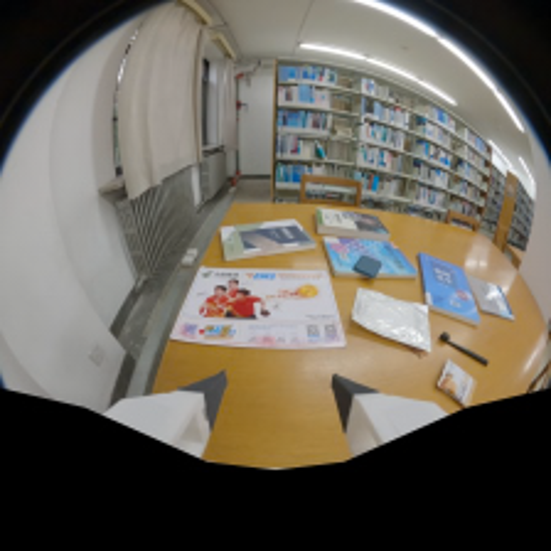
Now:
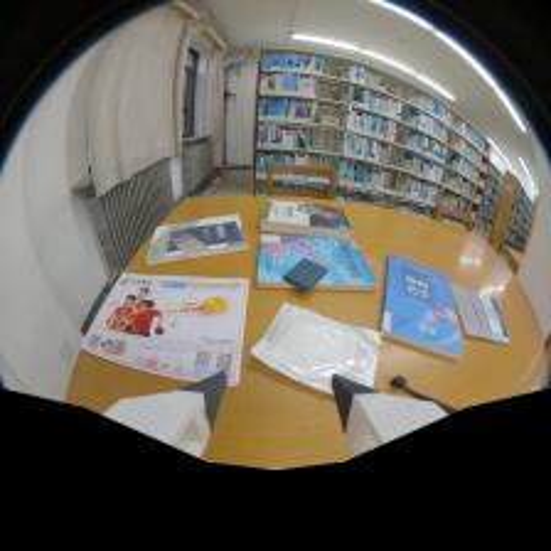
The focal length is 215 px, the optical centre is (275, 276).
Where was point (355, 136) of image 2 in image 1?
[368, 146]
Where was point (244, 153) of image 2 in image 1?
[256, 163]
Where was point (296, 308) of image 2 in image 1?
[368, 291]
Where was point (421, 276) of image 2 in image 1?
[444, 268]
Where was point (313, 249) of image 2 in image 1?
[366, 248]
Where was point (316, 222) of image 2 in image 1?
[361, 227]
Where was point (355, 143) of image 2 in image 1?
[368, 153]
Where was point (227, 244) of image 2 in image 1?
[298, 243]
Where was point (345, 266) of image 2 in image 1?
[392, 261]
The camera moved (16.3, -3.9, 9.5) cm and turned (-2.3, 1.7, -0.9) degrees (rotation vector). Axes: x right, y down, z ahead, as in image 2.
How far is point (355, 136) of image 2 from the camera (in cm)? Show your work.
Match in image 1: (368, 146)
Lens distortion: too large to triangulate
Depth ≈ 185.5 cm
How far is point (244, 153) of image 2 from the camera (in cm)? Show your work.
Match in image 1: (256, 163)
Lens distortion: too large to triangulate
Depth ≈ 388.1 cm
